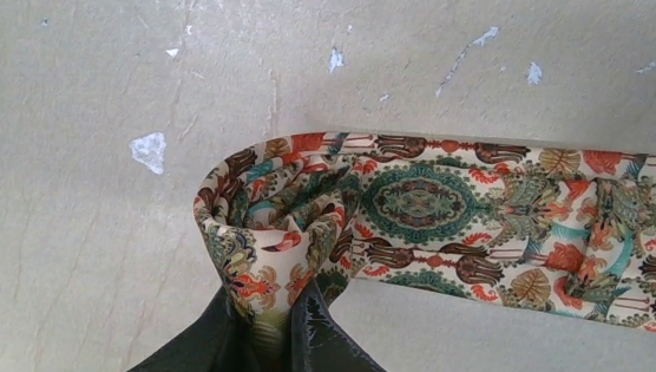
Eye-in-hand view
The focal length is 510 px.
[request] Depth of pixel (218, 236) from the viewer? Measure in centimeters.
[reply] 11.2 centimeters.
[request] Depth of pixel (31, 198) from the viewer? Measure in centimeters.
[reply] 22.0 centimeters.
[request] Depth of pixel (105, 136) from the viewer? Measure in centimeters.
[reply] 20.9 centimeters.
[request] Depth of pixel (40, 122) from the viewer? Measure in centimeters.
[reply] 21.0 centimeters.
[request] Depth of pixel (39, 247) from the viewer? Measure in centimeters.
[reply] 22.6 centimeters.
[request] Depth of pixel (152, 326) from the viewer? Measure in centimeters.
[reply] 23.0 centimeters.
